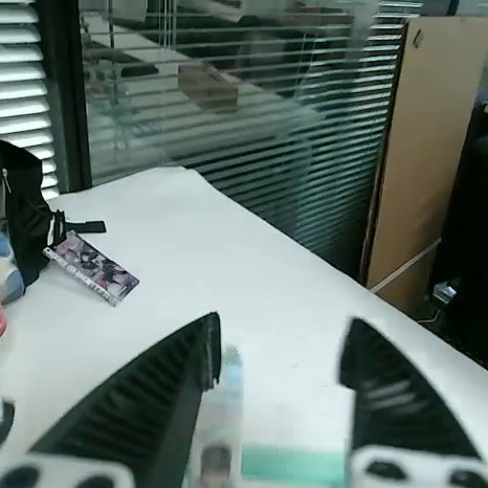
Input: What is the position of the printed card expressed in the camera frame? Axes: x right, y up, z backward. Answer in cm.
Output: -17.9, -1.9, -52.1
